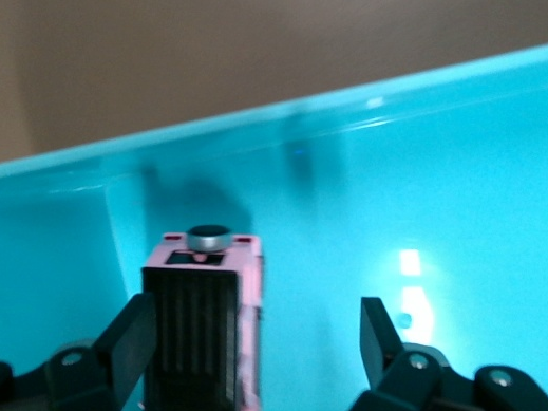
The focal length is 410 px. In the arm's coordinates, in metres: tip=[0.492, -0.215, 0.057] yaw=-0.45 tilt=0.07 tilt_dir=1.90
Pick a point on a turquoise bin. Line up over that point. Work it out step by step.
Turquoise bin: pixel (452, 192)
Going straight down, the gripper lands at: (265, 292)
Gap right in the image ≈ 0.096 m
Gap up in the image ≈ 0.038 m
Image right, in the arm's axes = (cos(yaw), sin(yaw)) = (cos(-0.45), sin(-0.45)) = (0.900, -0.435)
Image up, in the arm's axes = (-sin(yaw), cos(yaw)) = (0.435, 0.900)
Move = gap right × image right + gap up × image up = 0.096 × (0.900, -0.435) + 0.038 × (0.435, 0.900) = (0.103, -0.008) m
Target = tip + move = (0.492, -0.215) + (0.103, -0.008) = (0.595, -0.223) m
Length of the move = √(0.103² + (-0.008)²) = 0.103 m
Lined up already (within 0.02 m)? 0.103 ≥ 0.02, so no
